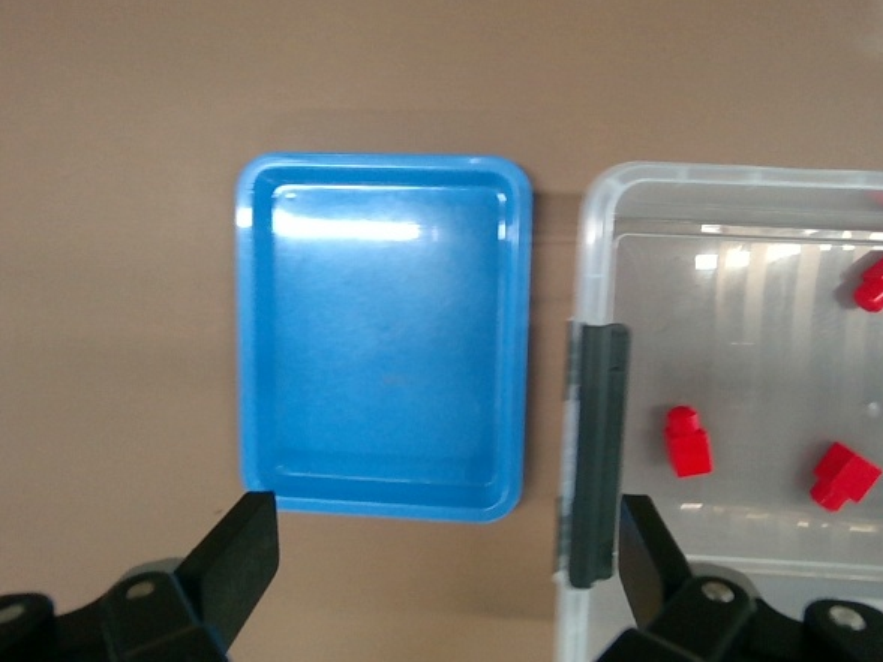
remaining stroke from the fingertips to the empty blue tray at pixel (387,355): 0.392 m
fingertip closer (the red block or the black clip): the black clip
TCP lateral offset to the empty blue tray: 0.083 m to the left
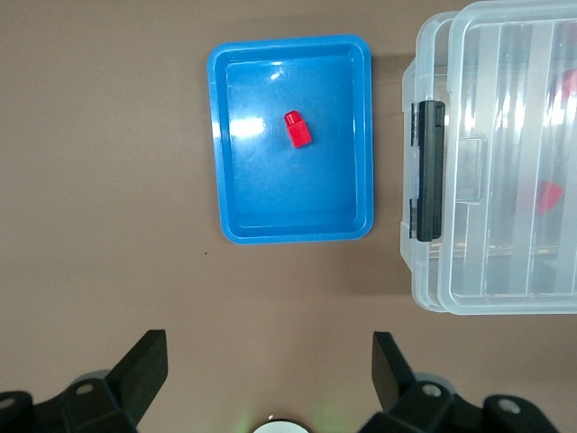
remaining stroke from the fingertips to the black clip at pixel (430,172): 0.287 m
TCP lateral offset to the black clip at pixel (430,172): 0.186 m to the right
